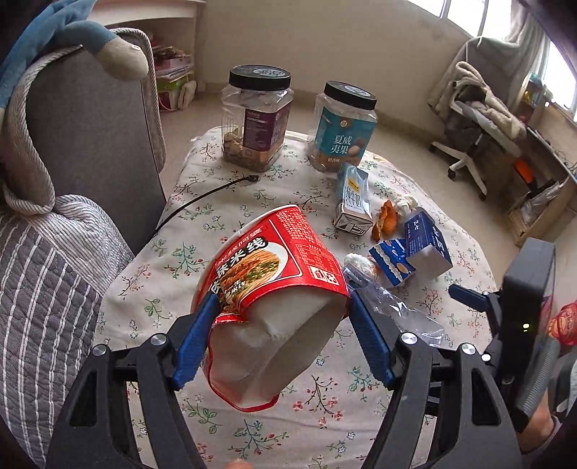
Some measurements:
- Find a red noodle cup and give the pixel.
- (x=274, y=289)
